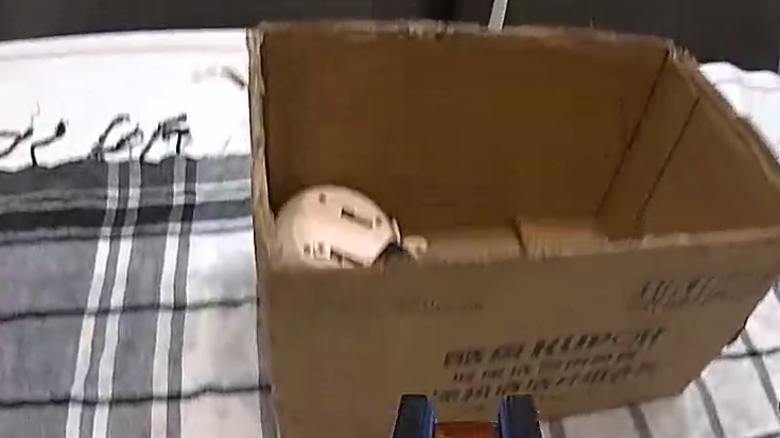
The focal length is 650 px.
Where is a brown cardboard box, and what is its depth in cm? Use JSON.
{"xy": [605, 222], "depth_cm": 43.7}
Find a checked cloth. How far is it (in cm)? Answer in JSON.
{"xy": [86, 427], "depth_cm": 28.7}
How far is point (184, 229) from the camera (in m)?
0.388
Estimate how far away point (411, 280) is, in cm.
21.2
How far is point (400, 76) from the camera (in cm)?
32.0
